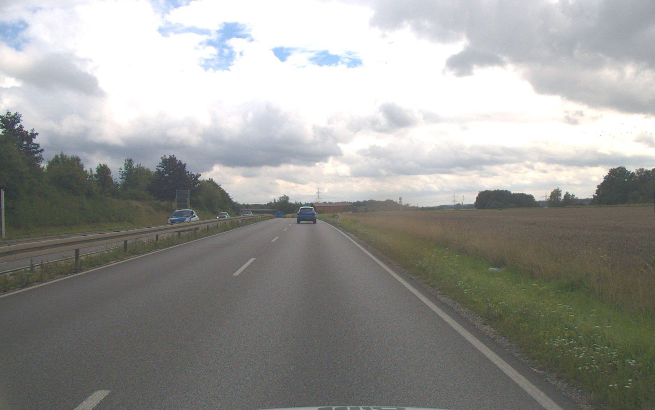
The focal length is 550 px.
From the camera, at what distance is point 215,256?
1691cm

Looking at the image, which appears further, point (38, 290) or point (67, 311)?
point (38, 290)

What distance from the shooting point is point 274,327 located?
7.02 meters

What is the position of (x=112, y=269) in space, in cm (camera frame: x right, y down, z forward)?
(-554, 162, 1387)

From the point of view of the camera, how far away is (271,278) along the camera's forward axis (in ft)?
37.9

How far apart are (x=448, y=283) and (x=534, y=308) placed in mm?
3202

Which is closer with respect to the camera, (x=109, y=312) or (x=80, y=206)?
(x=109, y=312)

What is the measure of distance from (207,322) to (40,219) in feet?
163

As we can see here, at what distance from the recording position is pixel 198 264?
14.9 metres

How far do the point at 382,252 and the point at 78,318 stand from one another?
12.3m

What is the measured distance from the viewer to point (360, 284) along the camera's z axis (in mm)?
10819

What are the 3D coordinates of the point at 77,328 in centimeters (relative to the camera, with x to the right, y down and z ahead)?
(-326, 154, 702)

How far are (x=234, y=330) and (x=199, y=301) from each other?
7.23 feet

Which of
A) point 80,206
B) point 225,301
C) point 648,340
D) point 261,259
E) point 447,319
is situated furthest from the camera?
point 80,206

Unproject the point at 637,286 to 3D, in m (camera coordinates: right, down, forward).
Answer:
(5.51, 1.45, 9.95)

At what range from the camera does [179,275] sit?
12.3 m

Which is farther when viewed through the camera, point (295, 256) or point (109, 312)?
point (295, 256)

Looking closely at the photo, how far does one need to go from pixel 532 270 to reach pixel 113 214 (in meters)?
64.8

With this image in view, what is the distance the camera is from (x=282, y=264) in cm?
1454

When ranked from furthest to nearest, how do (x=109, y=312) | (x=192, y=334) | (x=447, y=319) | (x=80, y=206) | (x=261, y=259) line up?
(x=80, y=206) → (x=261, y=259) → (x=109, y=312) → (x=447, y=319) → (x=192, y=334)

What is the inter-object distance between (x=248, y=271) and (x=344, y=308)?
5139mm

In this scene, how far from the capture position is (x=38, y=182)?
54.3m

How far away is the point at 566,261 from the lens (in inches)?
515
